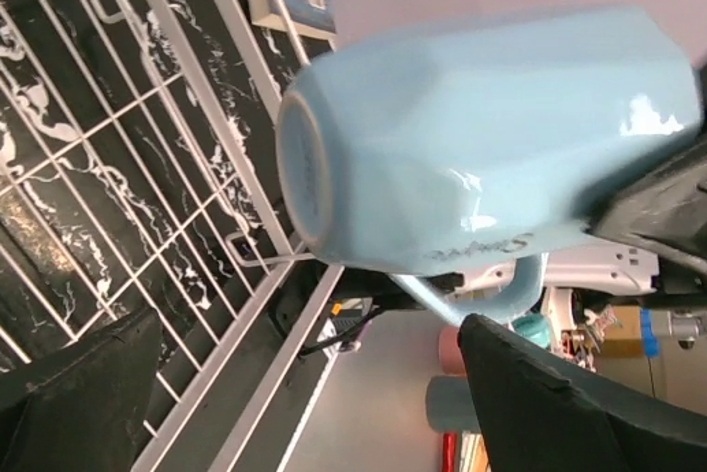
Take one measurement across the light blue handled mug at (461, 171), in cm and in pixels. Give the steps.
True span: about 11.4 cm
Edges: (283, 188), (675, 152)
Span in the image = sqrt((675 - 283)^2 + (188 - 152)^2) = 394 px
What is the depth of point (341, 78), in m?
0.136
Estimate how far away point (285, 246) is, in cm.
44.8
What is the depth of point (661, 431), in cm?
6.7
